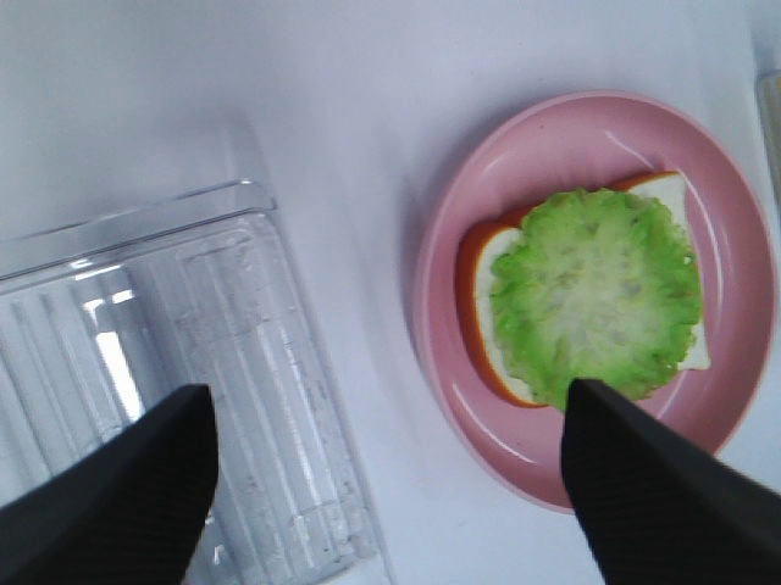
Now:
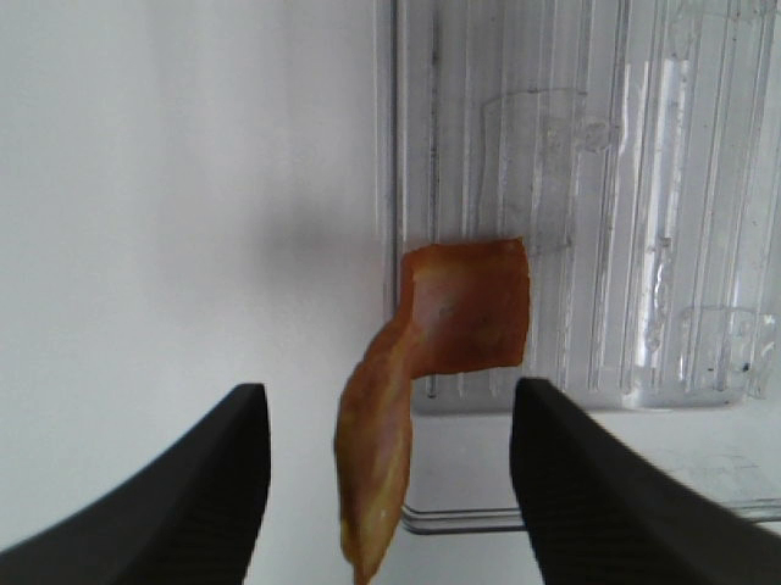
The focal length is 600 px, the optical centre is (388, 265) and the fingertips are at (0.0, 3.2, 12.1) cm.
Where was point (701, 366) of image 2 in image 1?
[318, 550]
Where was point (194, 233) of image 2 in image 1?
out of view
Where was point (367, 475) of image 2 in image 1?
out of view
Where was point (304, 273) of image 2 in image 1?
out of view
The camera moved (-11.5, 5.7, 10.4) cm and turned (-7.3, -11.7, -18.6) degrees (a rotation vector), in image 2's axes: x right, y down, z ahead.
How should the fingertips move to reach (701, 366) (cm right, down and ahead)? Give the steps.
Same point in image 1: (318, 550)
Lens distortion: small
With the camera's turn undone = (318, 550) rotated by (7.3, 11.7, 18.6) degrees = (369, 443)
Disparity in x = 369 - 701 = -332 px
Pixels from centre = 369 - 388 = -19 px
Depth = (focal length * move right - pixels from centre * move ahead) / disparity = (600 * (-11.5) - (-19) * 10.4) / (-332) = (-6900 - (-197.6)) / (-332) = -6702.4 / (-332) = 20.2 cm
Right of the camera ≈ 10.4 cm
Down from the camera ≈ 3.3 cm
Offset = (right, down, depth) - fingertips = (10.4, 3.3, 20.2) - (0.0, 3.2, 12.1) = (10.4, 0.1, 8.1) cm
Between the fingers? no
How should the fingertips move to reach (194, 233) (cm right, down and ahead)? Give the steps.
Same point in image 1: out of view, so can't triangulate
Depth ≈ 18.5 cm
Right of the camera = (x - centre x) * depth / focal length = (194 - 388) * 18.5 / 600 = -6.0 cm
Down from the camera = (y - centre y) * depth / focal length = (233 - 265) * 18.5 / 600 = -1.0 cm
Offset = (right, down, depth) - fingertips = (-6.0, -1.0, 18.5) - (0.0, 3.2, 12.1) = (-6.0, -4.2, 6.4) cm
Between the fingers? no
